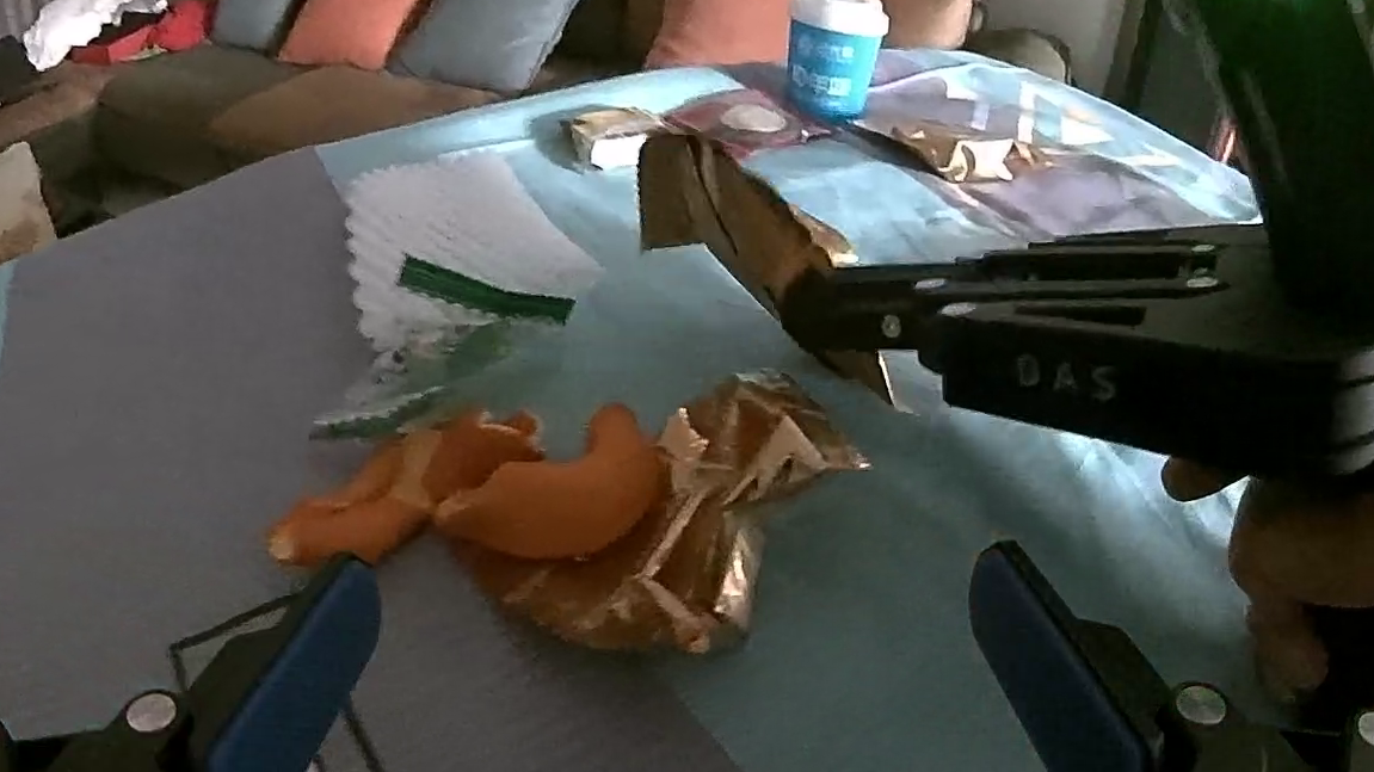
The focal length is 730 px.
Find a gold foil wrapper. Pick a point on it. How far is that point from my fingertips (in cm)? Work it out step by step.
Where the fingertips would meet: pixel (673, 535), depth ≈ 13.1 cm
Gold foil wrapper: pixel (675, 584), depth ≈ 15.3 cm
Ahead = object depth − fingertip depth = 15.3 − 13.1 = 2.2 cm
Right of the fingertips ≈ 0.0 cm
Down from the fingertips ≈ 1.7 cm
Total distance = √(ahead² + right² + down²) = √(2.2² + 0.0² + 1.7²) = 2.8 cm
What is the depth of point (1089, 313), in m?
0.118
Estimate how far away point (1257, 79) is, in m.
0.081
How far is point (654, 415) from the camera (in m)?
0.213
